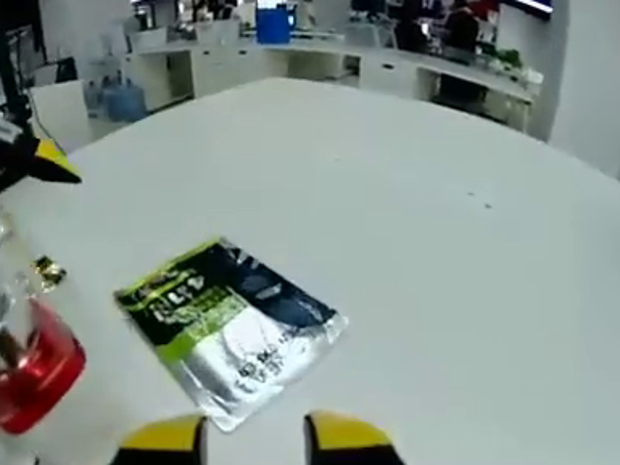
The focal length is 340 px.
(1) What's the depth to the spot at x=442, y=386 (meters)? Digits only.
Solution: 0.199
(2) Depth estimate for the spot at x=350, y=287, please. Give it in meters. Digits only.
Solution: 0.273
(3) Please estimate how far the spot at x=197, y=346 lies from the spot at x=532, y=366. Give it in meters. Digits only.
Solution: 0.258
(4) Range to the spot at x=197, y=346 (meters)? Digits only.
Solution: 0.212
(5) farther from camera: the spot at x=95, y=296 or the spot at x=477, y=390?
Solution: spot at x=95, y=296
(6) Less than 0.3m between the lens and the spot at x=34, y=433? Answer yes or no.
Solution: Yes.
